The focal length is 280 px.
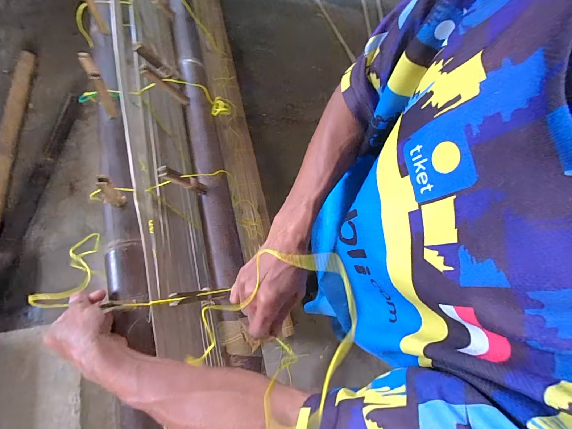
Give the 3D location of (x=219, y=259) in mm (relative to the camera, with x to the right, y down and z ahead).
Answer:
(-89, 60, 374)

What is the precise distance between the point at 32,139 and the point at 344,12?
1.79 m

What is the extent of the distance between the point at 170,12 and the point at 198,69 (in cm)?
11.6

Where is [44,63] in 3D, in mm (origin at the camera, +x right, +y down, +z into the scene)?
(-1298, -812, 1509)

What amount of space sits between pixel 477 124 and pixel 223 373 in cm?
27.6

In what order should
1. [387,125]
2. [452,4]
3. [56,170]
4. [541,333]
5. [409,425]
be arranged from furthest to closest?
1. [56,170]
2. [387,125]
3. [452,4]
4. [409,425]
5. [541,333]

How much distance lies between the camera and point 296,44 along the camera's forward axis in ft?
5.15

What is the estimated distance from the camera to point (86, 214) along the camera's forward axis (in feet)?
4.20

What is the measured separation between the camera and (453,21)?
8.10 inches

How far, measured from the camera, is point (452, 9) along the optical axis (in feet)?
0.65

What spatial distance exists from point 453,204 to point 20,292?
1.59m

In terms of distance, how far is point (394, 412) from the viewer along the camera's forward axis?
0.548 feet

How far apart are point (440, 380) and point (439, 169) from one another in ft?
0.43

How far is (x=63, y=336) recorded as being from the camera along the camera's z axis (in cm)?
28.4

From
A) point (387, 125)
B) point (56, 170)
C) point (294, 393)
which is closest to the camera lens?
point (294, 393)

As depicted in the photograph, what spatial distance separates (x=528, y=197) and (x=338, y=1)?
6.233 feet

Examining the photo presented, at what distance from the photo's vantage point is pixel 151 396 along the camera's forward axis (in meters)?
0.24

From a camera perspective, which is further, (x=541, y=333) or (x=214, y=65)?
(x=214, y=65)

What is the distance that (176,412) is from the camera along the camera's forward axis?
0.754ft

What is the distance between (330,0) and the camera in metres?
1.60

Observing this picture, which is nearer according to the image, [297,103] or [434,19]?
[434,19]

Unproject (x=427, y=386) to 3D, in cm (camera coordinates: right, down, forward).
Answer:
(8.6, 10.4, 17.0)

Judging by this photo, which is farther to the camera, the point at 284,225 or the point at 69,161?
the point at 69,161
